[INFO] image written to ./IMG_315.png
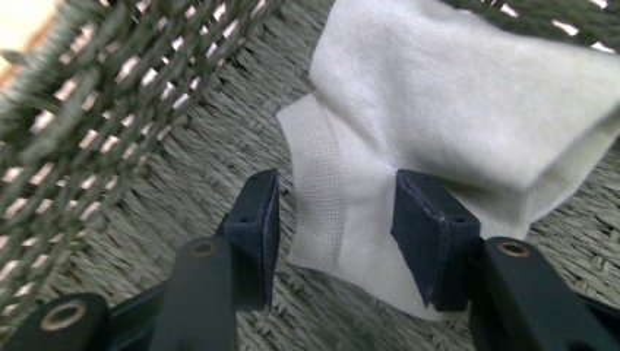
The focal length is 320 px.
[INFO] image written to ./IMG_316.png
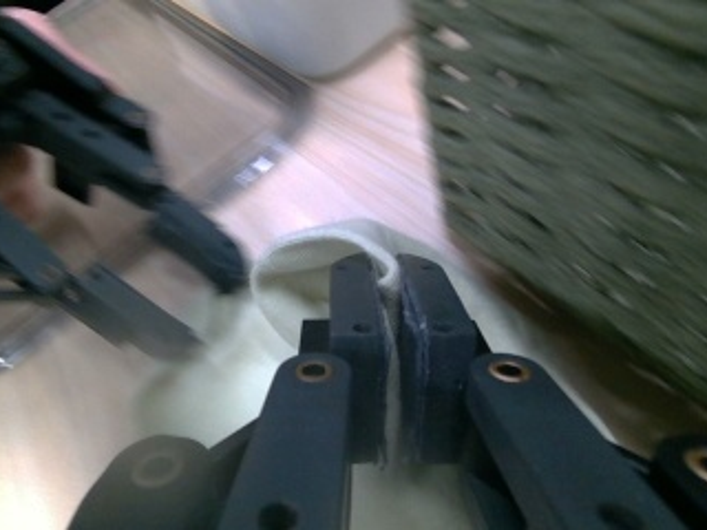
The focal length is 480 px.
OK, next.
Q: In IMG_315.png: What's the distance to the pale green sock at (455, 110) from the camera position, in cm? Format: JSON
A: {"estimate_cm": 8}
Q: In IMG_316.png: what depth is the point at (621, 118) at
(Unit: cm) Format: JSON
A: {"estimate_cm": 8}
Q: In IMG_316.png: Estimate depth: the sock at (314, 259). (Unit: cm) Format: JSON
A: {"estimate_cm": 13}
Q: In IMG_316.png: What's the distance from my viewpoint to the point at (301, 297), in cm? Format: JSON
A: {"estimate_cm": 14}
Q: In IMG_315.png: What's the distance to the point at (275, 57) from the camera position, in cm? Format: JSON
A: {"estimate_cm": 14}
